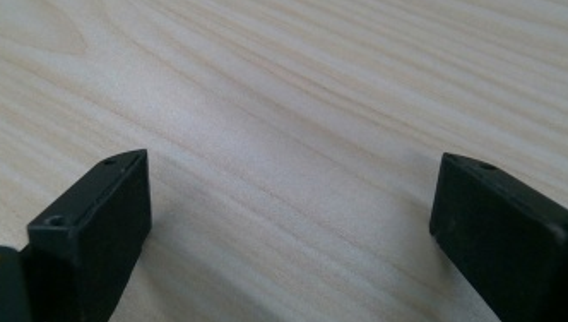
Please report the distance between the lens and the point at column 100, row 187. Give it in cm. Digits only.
6.8
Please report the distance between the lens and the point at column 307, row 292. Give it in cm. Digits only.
10.1
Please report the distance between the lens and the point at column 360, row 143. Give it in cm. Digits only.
12.2
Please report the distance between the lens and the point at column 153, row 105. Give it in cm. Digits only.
12.2
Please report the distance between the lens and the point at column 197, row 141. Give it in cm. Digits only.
11.8
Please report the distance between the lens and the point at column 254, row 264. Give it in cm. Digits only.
10.3
